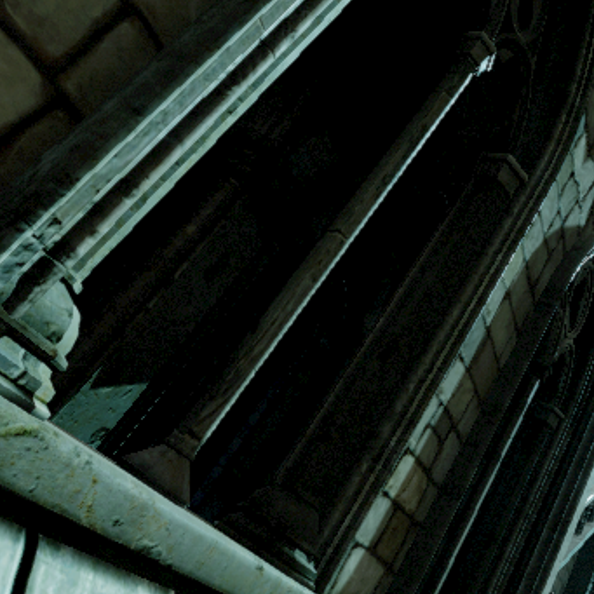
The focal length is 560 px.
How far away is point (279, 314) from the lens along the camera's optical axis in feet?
7.60

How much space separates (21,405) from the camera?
1412 millimetres

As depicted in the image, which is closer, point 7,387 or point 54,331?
point 7,387

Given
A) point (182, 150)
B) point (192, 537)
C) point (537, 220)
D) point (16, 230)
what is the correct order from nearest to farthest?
point (16, 230) → point (182, 150) → point (192, 537) → point (537, 220)

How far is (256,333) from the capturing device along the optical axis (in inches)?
89.9

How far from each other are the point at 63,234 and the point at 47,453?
1.77ft

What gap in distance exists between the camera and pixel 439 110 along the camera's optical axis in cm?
284

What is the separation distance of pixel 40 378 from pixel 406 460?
2.36 metres

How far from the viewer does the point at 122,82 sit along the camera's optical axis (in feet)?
5.21

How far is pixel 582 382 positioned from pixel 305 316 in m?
6.29

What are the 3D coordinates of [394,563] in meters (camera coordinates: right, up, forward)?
(0.64, -1.72, 3.44)

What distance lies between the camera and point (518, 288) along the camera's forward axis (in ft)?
13.1

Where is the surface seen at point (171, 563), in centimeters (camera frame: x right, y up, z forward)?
(-38, -83, 174)

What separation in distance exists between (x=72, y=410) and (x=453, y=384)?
10.6ft

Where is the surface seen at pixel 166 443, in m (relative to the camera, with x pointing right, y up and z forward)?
(-0.47, -0.55, 2.10)

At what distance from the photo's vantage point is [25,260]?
4.57 feet

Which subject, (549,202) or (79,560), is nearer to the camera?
(79,560)

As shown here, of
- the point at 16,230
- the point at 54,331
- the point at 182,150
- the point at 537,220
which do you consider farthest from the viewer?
the point at 537,220

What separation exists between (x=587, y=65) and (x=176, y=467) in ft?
12.3

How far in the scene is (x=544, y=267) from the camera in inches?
170

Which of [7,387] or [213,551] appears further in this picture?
[213,551]

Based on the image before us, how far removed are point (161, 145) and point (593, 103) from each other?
13.2ft

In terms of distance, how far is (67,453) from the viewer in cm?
143
